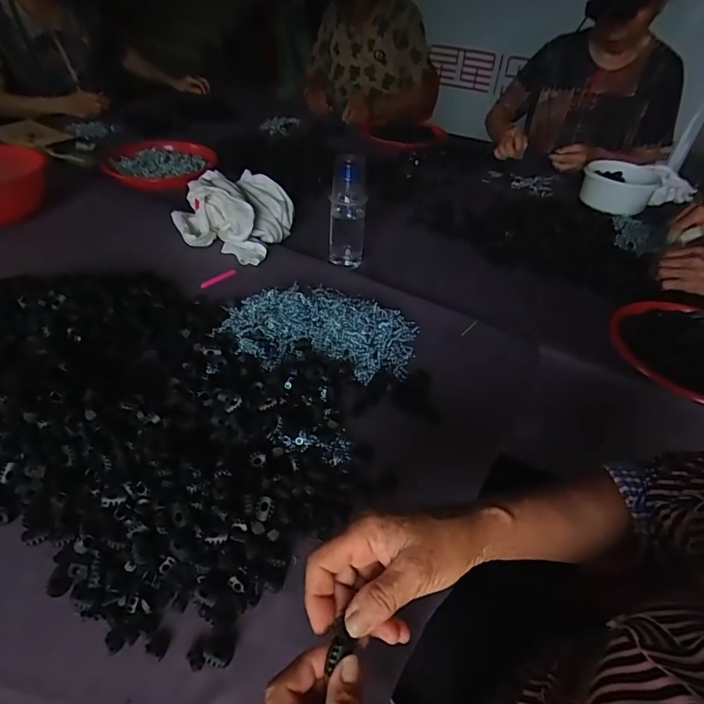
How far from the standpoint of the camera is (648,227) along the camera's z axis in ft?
3.166

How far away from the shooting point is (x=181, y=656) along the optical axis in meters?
0.340

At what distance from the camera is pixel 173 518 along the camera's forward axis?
1.249 ft

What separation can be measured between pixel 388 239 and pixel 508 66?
1769 mm

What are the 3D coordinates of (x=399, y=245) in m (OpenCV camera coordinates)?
(0.094, -0.213, 0.897)

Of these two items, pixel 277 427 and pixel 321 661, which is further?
pixel 277 427

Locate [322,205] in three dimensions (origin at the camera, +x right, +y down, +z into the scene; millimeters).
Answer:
(-67, -333, 1021)

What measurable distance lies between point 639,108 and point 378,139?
686mm

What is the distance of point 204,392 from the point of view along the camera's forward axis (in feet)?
1.618

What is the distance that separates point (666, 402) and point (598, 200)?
587mm

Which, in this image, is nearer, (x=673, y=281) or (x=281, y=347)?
(x=281, y=347)

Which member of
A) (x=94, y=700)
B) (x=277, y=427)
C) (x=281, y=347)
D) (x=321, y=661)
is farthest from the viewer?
(x=281, y=347)

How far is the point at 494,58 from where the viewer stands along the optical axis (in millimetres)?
2164

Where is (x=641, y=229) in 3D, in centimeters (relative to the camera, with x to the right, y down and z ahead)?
(61.9, -26.2, 95.8)

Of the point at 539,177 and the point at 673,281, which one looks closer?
the point at 673,281

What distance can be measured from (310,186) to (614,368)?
0.781m

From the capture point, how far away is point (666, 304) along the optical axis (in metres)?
0.728

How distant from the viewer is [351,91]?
1.618 meters

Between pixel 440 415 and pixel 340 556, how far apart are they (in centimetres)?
30.8

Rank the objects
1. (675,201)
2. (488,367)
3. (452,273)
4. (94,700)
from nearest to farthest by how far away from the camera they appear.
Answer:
(94,700) < (488,367) < (452,273) < (675,201)

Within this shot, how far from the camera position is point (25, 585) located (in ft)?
1.210

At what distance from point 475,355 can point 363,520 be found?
1.375 feet

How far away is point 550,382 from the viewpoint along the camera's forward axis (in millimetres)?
662
